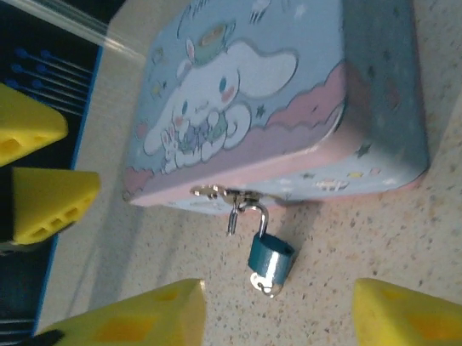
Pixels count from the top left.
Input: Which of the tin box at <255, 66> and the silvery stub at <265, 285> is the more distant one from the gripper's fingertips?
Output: the silvery stub
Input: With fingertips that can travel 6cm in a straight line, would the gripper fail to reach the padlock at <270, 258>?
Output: yes
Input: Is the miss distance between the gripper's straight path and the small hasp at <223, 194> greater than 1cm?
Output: yes
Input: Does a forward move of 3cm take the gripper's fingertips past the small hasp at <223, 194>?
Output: no
